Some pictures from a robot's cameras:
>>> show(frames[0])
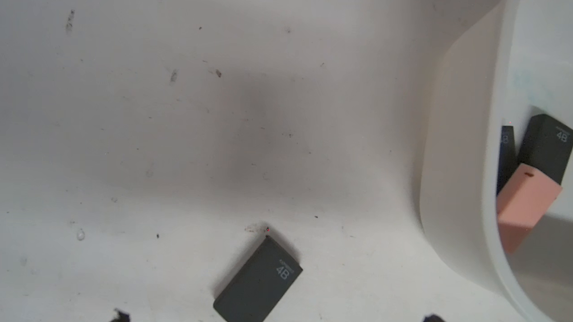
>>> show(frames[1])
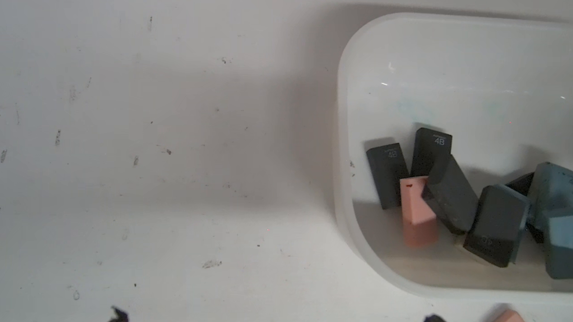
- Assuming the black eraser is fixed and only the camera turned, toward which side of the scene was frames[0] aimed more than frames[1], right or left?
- Right
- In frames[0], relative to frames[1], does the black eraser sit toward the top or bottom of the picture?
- Bottom
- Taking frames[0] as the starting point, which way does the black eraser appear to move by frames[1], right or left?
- Right
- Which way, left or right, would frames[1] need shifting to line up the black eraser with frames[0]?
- Left
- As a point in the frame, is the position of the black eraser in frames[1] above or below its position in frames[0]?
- Above
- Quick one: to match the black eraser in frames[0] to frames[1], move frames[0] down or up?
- Up
